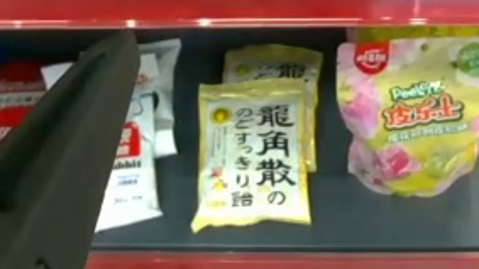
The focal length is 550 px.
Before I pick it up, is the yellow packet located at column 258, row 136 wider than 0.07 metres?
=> Yes
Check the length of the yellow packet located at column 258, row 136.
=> Approximately 0.193 metres
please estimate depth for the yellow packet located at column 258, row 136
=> Approximately 0.718 metres
